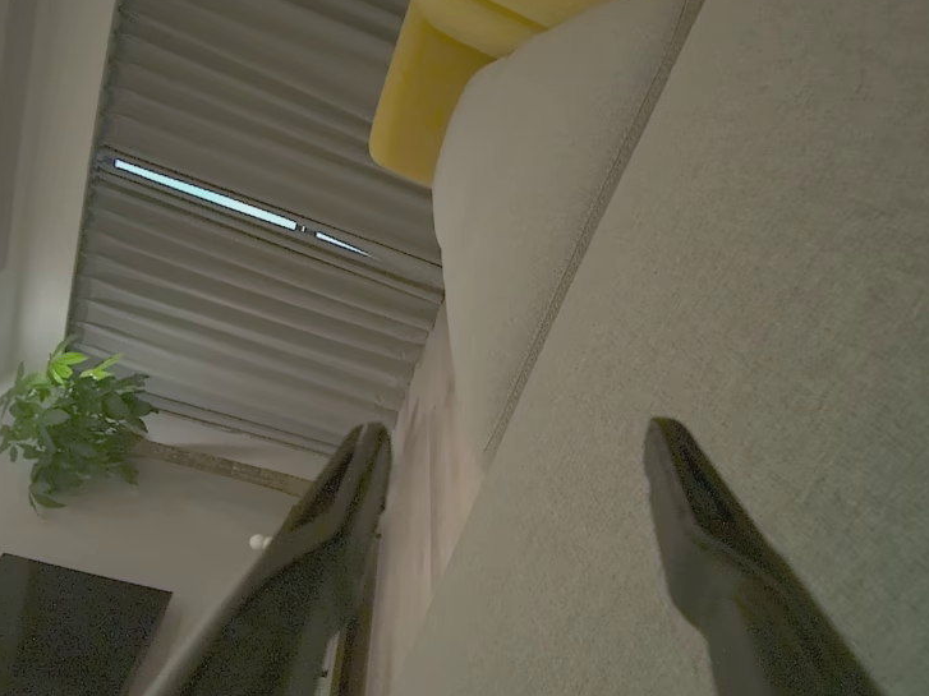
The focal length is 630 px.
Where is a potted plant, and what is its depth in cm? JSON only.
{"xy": [74, 424], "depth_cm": 307.3}
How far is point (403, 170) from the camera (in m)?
2.742
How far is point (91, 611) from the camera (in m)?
2.566
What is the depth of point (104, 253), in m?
3.587
